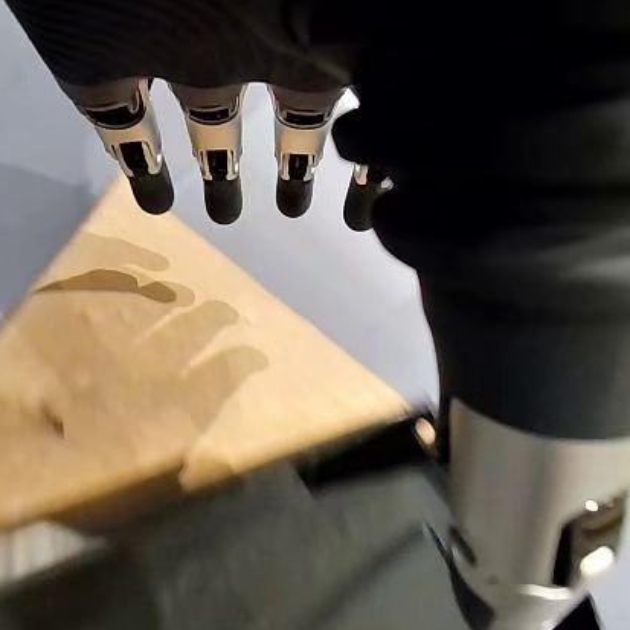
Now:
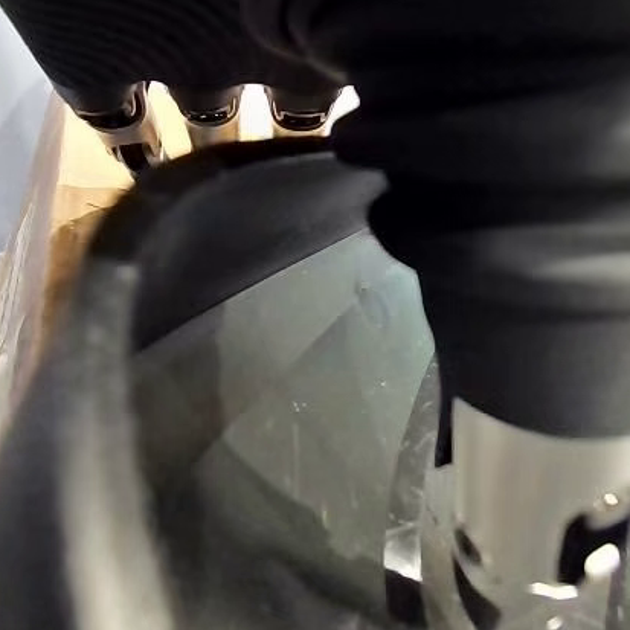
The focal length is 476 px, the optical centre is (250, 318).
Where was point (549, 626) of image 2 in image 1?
on the gripper
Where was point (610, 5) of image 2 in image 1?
on the gripper
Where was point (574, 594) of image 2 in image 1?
on the gripper
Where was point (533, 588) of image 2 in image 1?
on the gripper
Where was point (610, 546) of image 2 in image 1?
on the gripper
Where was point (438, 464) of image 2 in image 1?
on the gripper
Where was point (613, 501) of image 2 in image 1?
on the gripper
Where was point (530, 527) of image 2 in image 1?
on the gripper
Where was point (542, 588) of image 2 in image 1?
on the gripper
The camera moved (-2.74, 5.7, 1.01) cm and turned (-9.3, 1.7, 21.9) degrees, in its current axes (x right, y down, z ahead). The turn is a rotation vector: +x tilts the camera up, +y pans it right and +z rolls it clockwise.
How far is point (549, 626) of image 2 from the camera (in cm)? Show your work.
Match in image 1: it moves with the camera, so can't triangulate
Estimated depth ~ 8.0 cm
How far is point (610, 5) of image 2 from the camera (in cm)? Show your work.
Match in image 1: it moves with the camera, so can't triangulate
Estimated depth ~ 4.0 cm
